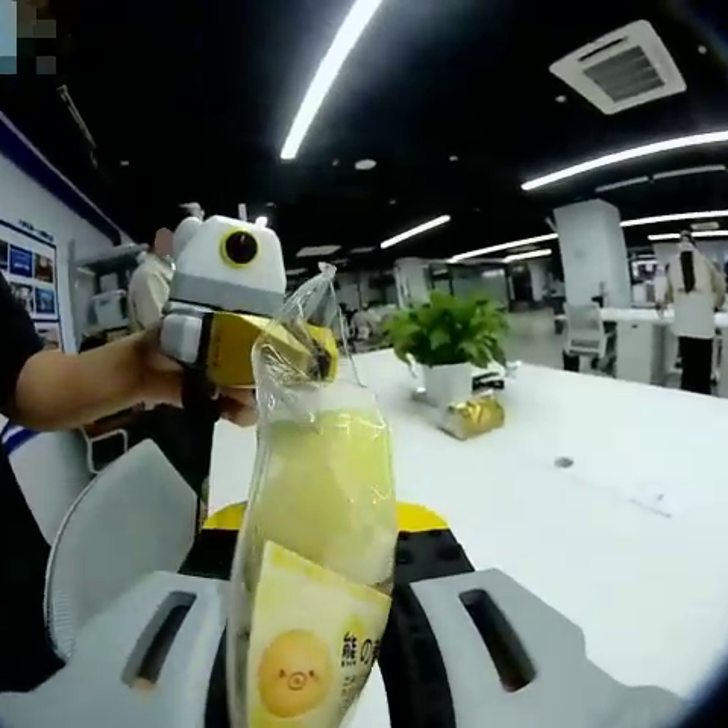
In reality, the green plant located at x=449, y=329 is 18.2cm wide.
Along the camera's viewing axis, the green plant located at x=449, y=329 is 77.3cm out.
